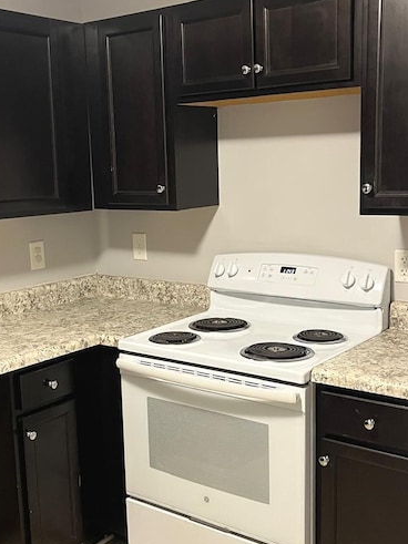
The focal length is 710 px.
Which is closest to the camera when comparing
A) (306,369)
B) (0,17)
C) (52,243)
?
(306,369)

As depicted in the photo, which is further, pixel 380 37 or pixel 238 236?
pixel 238 236

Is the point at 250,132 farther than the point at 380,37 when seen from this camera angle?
Yes

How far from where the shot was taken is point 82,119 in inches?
115

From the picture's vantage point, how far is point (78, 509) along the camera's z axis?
2.63 meters

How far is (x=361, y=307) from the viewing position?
2552 millimetres

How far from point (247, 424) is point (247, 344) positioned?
1.02 feet

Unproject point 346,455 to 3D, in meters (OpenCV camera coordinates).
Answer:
(0.42, 0.54, 2.10)

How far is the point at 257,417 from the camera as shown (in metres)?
2.19

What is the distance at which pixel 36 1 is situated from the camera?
305 centimetres

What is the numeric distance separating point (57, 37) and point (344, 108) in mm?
1127

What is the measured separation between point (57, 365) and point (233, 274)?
0.81 m

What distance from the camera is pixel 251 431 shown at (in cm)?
221

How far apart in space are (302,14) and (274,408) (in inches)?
49.7

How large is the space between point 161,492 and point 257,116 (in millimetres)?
1467

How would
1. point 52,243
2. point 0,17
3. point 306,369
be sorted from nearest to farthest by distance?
point 306,369, point 0,17, point 52,243

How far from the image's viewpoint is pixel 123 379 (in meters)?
2.53

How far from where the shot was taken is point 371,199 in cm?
228

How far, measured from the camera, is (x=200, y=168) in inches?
113

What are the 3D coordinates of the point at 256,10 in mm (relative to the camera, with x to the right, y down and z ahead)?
(176, -880, 2433)

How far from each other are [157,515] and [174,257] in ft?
3.72

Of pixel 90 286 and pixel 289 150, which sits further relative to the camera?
pixel 90 286

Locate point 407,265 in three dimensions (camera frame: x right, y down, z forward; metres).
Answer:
(0.71, -0.02, 2.53)
